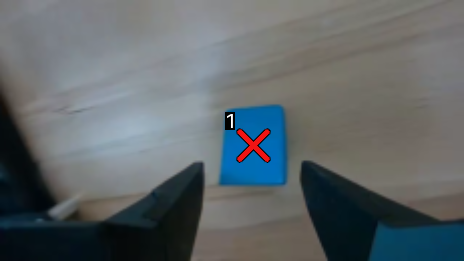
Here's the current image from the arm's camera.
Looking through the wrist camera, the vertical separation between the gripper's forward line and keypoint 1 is 1.2 cm up.
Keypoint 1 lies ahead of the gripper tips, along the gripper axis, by 0.6 cm.
